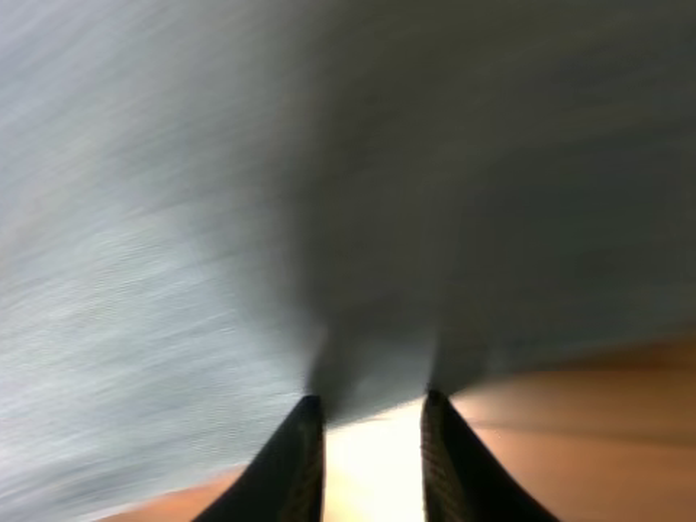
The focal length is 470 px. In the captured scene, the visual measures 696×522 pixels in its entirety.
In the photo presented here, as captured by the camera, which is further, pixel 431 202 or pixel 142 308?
pixel 142 308

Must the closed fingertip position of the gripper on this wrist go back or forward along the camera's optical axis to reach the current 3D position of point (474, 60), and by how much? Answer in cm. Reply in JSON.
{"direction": "back", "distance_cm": 1.9}

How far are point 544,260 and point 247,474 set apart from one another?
0.200 feet

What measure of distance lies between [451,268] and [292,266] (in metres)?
0.032

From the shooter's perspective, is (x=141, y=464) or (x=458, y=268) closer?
(x=458, y=268)

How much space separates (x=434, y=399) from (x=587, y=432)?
0.036m

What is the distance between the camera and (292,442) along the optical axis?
2.84 inches

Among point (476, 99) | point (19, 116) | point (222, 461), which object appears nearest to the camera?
point (476, 99)

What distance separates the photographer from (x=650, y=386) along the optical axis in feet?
0.290

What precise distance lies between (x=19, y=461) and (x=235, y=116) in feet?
0.409

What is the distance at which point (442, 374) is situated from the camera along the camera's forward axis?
0.098m

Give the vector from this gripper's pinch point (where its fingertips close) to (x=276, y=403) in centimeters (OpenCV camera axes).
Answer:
(-2.1, -0.1, 1.6)

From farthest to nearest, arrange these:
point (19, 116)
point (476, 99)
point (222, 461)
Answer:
1. point (222, 461)
2. point (19, 116)
3. point (476, 99)

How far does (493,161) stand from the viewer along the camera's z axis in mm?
80

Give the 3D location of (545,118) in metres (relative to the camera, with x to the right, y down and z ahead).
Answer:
(0.033, -0.024, 0.076)

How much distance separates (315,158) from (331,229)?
1.4 cm

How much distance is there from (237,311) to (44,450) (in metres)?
0.081

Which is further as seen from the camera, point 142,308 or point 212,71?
point 142,308

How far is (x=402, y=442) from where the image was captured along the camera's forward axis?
4.20 inches

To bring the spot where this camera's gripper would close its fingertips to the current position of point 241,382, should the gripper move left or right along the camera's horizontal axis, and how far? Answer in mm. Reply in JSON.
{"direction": "left", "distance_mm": 29}

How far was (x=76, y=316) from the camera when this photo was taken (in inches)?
4.52

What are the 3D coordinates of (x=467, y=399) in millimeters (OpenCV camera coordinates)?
(25, 29, 99)

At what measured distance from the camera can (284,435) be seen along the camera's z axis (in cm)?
7.4

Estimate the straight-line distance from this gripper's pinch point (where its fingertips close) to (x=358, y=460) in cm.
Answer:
2.1

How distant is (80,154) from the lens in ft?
0.323

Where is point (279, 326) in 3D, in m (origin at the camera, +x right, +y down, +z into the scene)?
(-0.015, 0.014, 0.103)

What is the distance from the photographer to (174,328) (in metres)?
0.109
